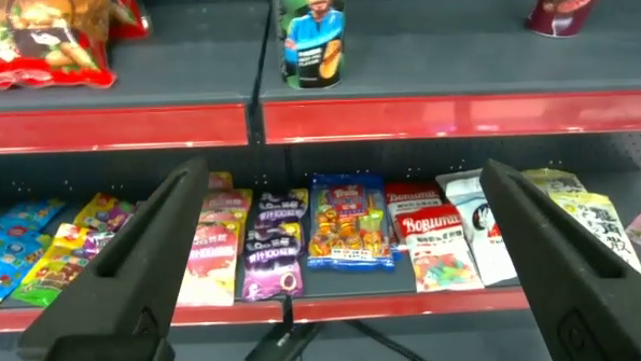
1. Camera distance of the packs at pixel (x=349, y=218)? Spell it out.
Seventy-one centimetres.
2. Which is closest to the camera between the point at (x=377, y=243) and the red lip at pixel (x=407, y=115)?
The red lip at pixel (x=407, y=115).
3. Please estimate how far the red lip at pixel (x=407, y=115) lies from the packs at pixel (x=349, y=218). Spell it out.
Thirty-nine centimetres.
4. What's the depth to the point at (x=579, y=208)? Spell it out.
Seventy-three centimetres.
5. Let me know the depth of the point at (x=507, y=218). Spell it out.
Eleven centimetres.
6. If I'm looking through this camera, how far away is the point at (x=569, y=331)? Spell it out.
Eight centimetres.
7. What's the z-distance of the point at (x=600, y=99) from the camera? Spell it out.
Thirty-four centimetres.
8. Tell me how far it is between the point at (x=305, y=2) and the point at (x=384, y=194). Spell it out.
Fifty-two centimetres.
